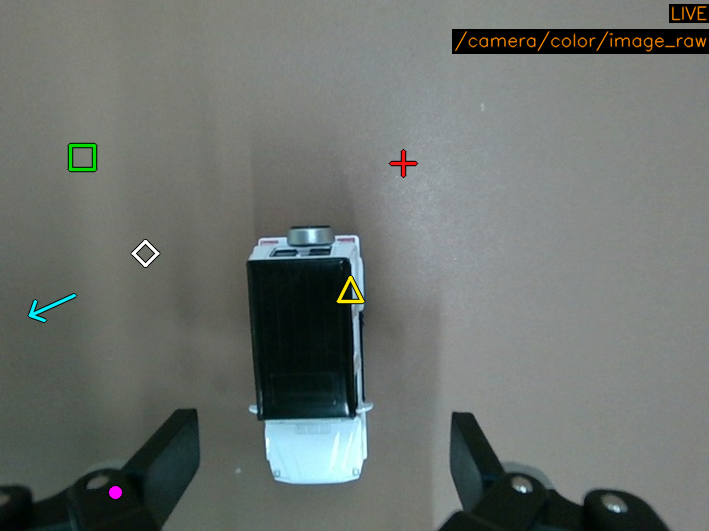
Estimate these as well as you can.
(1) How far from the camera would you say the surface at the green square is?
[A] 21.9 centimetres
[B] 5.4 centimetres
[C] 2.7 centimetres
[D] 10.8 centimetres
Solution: [A] 21.9 centimetres
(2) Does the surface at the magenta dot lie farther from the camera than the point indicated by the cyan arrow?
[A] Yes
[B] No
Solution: [B] No
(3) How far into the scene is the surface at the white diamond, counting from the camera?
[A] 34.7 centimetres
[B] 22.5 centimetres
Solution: [B] 22.5 centimetres
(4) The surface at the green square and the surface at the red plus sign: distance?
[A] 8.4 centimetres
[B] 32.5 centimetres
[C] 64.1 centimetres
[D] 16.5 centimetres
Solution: [D] 16.5 centimetres
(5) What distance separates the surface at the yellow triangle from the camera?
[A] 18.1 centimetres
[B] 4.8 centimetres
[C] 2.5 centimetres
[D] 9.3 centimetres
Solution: [A] 18.1 centimetres
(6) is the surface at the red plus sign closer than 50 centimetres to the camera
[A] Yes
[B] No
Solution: [A] Yes
